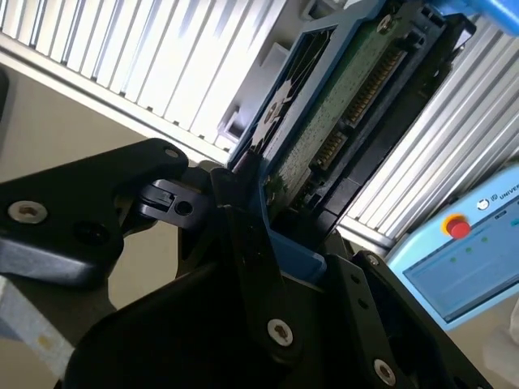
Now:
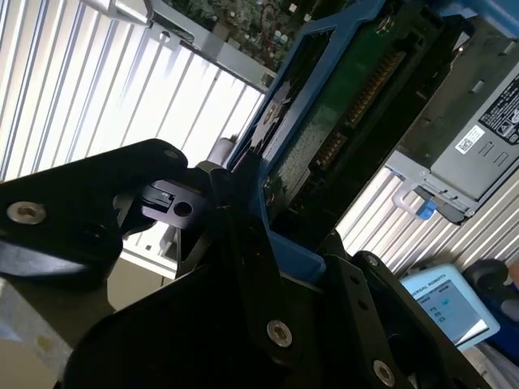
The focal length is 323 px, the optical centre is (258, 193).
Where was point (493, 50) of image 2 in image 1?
out of view
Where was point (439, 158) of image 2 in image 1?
out of view
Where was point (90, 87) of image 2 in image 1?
out of view
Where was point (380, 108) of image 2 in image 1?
moved
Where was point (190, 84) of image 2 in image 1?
out of view
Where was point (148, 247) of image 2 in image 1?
[198, 138]
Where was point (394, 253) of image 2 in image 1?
[485, 143]
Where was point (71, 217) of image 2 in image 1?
on the gripper
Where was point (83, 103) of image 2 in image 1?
out of view
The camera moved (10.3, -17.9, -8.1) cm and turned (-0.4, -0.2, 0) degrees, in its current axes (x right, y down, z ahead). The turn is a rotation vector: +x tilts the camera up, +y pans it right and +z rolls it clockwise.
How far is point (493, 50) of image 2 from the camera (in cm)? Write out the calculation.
Same point in image 1: out of view, so can't triangulate
Depth by eye: about 30.5 cm
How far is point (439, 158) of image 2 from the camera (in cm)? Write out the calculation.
Same point in image 1: out of view, so can't triangulate
Depth by eye: about 30.7 cm
